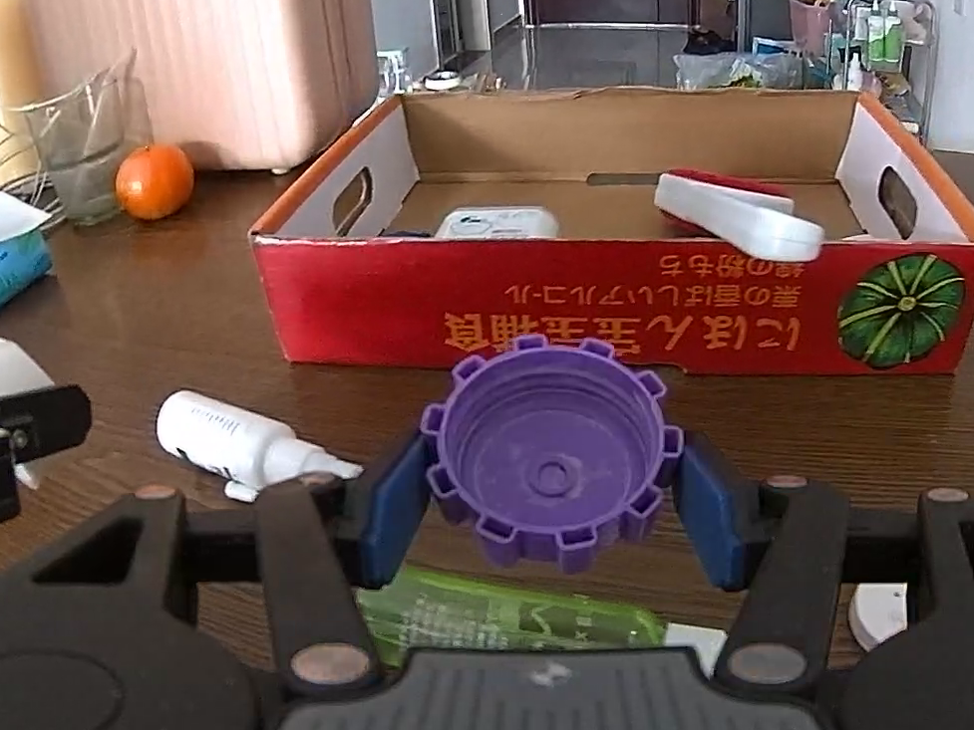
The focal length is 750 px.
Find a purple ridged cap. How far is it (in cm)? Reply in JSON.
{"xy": [552, 445], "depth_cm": 14.6}
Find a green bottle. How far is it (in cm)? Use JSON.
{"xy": [448, 611], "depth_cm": 19.3}
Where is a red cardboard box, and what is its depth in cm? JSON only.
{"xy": [890, 297], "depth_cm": 29.2}
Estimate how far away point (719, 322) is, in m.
0.308
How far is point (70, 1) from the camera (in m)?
0.508
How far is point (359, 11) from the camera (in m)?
0.586
